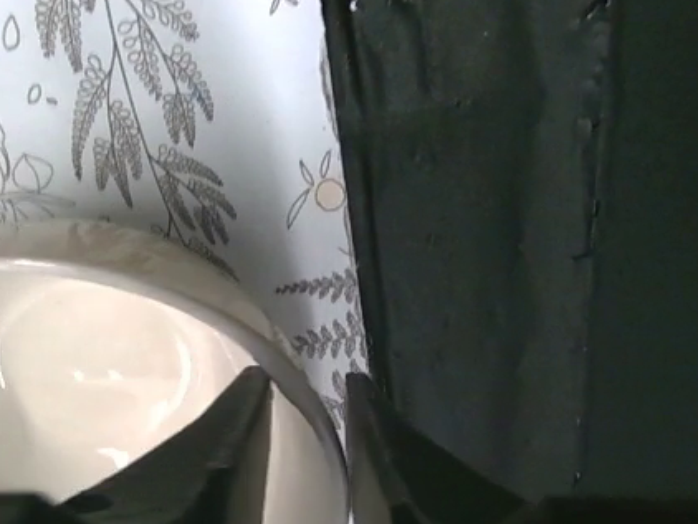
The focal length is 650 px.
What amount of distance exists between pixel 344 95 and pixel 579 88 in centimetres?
6.0

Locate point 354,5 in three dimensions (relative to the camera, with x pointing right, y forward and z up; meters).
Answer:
(0.001, 0.152, 0.058)

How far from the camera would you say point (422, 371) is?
0.650ft

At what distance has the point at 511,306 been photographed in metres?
0.193

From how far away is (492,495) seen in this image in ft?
0.254

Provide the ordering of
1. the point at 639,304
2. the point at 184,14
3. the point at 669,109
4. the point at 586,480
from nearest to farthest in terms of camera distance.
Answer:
the point at 184,14 < the point at 669,109 < the point at 639,304 < the point at 586,480

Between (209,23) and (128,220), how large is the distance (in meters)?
0.052

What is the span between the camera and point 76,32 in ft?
0.468

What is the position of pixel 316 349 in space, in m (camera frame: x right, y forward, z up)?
(-0.009, 0.188, -0.026)

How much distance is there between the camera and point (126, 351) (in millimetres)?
169

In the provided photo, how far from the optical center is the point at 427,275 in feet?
0.604

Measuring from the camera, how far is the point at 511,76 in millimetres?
165

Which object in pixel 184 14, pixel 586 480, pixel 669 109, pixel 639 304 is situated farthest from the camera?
pixel 586 480

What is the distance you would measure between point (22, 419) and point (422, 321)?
0.116 m

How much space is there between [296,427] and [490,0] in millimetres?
111

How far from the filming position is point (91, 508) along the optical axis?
6.9 centimetres

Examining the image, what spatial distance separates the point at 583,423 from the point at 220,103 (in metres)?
0.156

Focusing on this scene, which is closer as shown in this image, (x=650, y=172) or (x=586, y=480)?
(x=650, y=172)

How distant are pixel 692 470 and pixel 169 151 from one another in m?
0.214

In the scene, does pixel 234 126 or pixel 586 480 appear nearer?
pixel 234 126

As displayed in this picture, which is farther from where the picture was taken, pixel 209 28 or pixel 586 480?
pixel 586 480

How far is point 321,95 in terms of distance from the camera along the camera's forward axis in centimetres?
15.8

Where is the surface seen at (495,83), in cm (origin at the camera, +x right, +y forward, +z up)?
(3.6, 16.5, 4.4)
